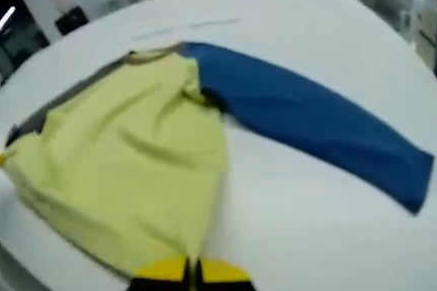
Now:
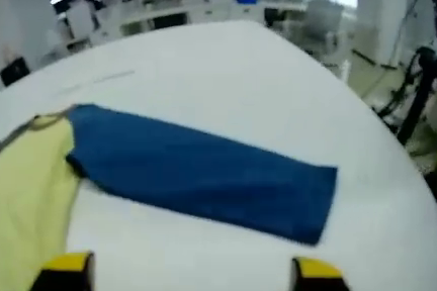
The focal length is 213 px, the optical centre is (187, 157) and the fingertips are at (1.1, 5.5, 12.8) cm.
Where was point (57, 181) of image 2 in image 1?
[188, 112]
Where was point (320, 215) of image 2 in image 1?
[420, 190]
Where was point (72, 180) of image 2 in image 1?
[212, 112]
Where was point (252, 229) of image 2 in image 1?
[373, 185]
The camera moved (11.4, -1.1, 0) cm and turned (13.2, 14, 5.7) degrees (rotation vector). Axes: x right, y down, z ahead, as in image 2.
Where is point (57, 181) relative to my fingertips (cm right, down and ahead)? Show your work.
Same point in image 1: (188, 112)
Lens distortion: too large to triangulate
Estimated depth ≈ 23.5 cm
Right of the camera ≈ -16.7 cm
Down from the camera ≈ 3.0 cm
From the fingertips = (right, down, depth) - fingertips = (-16.7, 3.0, 23.5) - (1.1, 5.5, 12.8) = (-17.8, -2.5, 10.7) cm
Between the fingers? no
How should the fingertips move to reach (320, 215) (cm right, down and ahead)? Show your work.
Same point in image 1: (420, 190)
Lens distortion: too large to triangulate
Estimated depth ≈ 15.1 cm
Right of the camera ≈ 11.3 cm
Down from the camera ≈ 4.9 cm
From the fingertips = (right, down, depth) - fingertips = (11.3, 4.9, 15.1) - (1.1, 5.5, 12.8) = (10.2, -0.6, 2.3) cm
Between the fingers? no
